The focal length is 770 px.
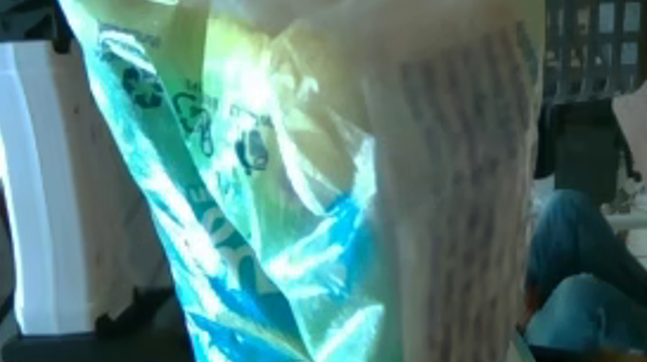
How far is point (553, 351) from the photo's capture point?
0.507 m

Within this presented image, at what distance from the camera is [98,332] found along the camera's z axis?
0.500 m

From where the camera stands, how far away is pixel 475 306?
77mm

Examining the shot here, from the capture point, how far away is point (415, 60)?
0.220 ft

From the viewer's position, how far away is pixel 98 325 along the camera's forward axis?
0.502 m

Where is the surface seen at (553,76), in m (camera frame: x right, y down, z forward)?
(0.203, -0.092, 0.655)

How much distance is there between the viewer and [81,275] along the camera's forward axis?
1.619ft

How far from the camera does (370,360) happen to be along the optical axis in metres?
0.075

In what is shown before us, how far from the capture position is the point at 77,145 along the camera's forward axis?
47.6 centimetres

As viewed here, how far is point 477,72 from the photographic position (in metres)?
0.071
